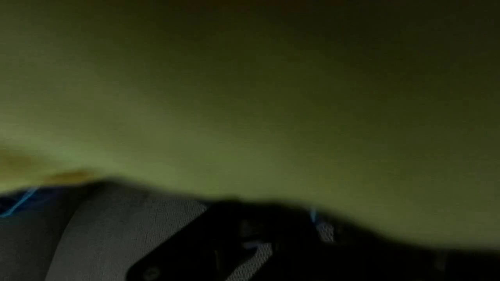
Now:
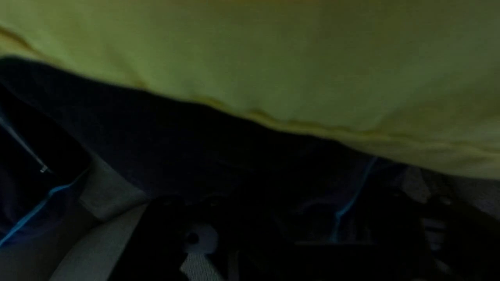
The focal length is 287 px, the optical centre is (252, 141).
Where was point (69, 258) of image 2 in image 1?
[77, 218]
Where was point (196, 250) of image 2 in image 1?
on the gripper
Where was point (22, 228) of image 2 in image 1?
[32, 195]
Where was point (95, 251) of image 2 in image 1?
[105, 213]
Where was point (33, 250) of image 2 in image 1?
[40, 212]
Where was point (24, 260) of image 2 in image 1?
[33, 221]
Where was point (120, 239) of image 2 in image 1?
[130, 203]
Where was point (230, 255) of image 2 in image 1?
on the gripper
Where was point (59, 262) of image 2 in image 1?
[67, 222]
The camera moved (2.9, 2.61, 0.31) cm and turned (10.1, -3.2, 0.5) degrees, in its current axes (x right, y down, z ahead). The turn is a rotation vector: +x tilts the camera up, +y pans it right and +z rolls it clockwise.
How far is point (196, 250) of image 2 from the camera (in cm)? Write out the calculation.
In image 1: it moves with the camera, so can't triangulate
Depth by eye: about 11.6 cm
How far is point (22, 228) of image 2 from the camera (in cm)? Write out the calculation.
In image 1: (32, 195)
Lens distortion: small
Corrected for the turn = (32, 195) rotated by (-10.1, 3.2, -0.5) degrees = (47, 248)
Shift in x = 47 - 22 = 25 px
Pixels from centre = 47 - 252 = -205 px
Depth = (focal length * move right - pixels from centre * move ahead) / shift = (287 * 2.9 - (-205) * 0.31) / 25 = (832.3 - (-63.55)) / 25 = 895.85 / 25 = 35.8 cm
